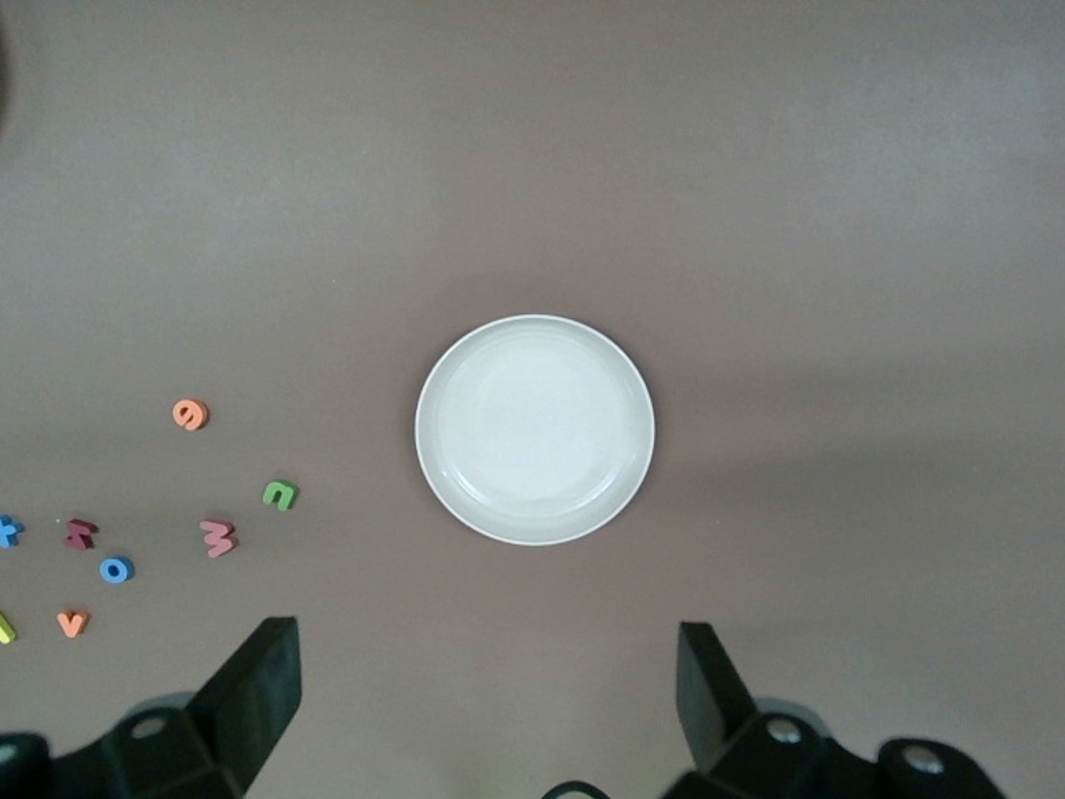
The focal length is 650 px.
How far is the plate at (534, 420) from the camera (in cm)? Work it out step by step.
Actual size ≈ 19.8 cm
Opposite edges: (416, 430), (653, 430)
Apparent size = 653 − 416 = 237 px
Depth = focal length × actual size ÷ apparent size = 650 × 19.8 ÷ 237 = 54.3 cm
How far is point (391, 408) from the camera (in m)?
0.557
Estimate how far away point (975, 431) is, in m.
0.556
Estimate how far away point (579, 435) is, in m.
0.556
